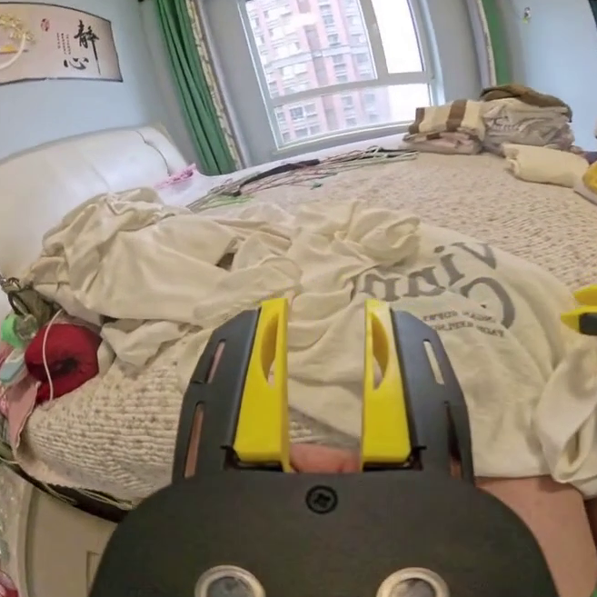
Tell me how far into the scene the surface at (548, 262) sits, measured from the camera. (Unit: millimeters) 286 mm
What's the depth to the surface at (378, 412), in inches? 2.7 in
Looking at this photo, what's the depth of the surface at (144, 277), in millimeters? 399 mm
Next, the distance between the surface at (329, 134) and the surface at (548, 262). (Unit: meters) 2.803 m
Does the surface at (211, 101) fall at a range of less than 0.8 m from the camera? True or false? False
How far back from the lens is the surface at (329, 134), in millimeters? 2478 mm
